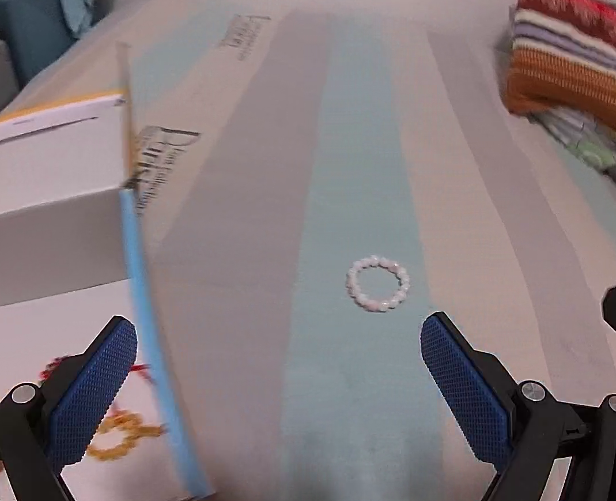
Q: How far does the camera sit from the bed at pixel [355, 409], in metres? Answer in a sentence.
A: Measured from the camera, the bed at pixel [355, 409] is 0.285 metres away.
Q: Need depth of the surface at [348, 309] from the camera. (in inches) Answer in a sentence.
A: Measured from the camera, the surface at [348, 309] is 13.7 inches away.
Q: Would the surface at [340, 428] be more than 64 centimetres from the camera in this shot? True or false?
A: false
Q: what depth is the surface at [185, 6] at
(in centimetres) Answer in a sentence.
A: The camera sees the surface at [185, 6] at a depth of 84.4 centimetres.
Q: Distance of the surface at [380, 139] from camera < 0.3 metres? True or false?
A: false
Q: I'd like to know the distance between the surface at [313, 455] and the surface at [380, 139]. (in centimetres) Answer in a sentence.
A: In the real scene, the surface at [313, 455] and the surface at [380, 139] are separated by 48.7 centimetres, point to point.
